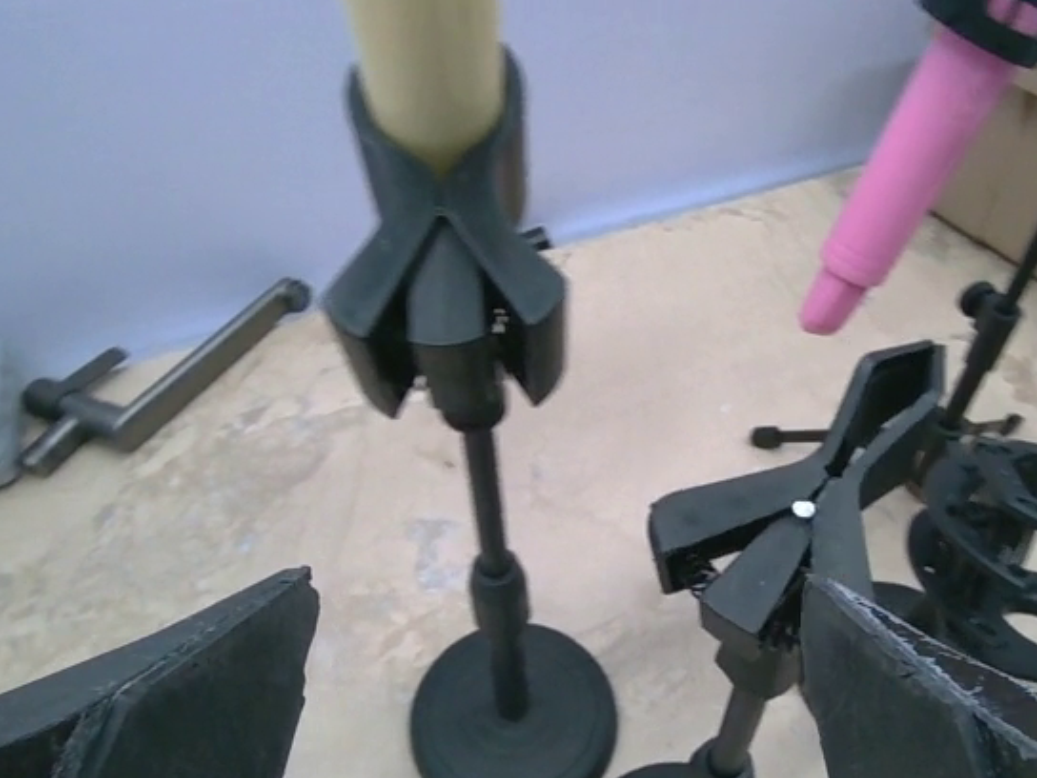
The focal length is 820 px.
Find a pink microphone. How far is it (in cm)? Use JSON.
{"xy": [957, 84], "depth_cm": 30.2}
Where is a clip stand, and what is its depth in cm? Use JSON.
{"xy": [441, 304], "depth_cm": 17.8}
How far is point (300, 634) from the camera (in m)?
0.14
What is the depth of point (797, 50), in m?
0.75
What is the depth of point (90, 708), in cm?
8.3
